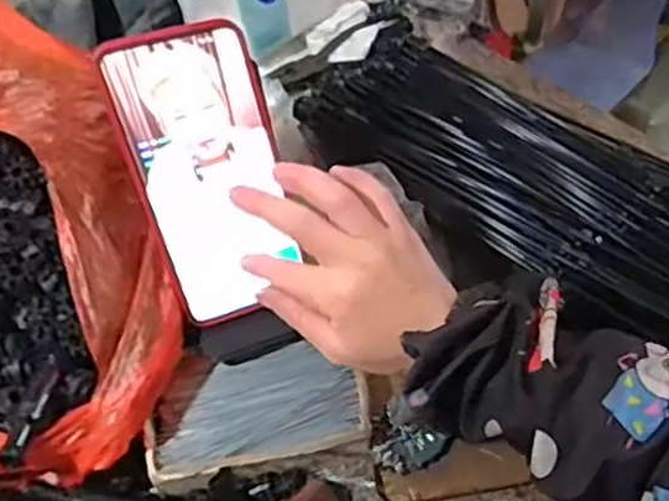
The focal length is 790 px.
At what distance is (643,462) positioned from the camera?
0.361m

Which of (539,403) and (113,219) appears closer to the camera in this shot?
(539,403)

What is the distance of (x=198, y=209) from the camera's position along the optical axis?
0.463 meters

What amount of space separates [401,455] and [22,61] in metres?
0.306

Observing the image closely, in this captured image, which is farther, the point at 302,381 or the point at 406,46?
the point at 406,46

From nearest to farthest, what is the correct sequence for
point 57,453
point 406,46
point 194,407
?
point 57,453 → point 194,407 → point 406,46

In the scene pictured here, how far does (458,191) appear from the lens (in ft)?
1.888

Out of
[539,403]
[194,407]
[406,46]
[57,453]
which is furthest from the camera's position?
[406,46]

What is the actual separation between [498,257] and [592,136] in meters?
0.134

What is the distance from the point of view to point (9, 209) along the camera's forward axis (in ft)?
1.630

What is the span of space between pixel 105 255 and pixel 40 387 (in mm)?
77

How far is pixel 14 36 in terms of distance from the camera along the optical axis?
0.468 metres

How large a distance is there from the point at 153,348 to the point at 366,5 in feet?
1.350

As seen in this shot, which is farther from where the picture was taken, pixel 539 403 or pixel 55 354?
pixel 55 354

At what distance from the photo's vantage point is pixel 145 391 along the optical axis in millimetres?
451

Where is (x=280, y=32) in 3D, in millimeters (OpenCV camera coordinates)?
(-41, -180, 687)

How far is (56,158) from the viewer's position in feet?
1.479

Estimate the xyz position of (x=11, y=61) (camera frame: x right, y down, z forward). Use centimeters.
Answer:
(-16.7, -9.9, 46.3)

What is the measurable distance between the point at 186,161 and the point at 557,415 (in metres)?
0.243

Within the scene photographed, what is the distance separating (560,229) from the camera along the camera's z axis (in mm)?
543

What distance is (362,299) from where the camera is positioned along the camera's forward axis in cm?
41.4

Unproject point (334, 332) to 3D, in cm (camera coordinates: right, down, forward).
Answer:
(0.1, 4.4, 42.9)

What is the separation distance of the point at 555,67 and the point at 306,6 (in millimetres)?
280
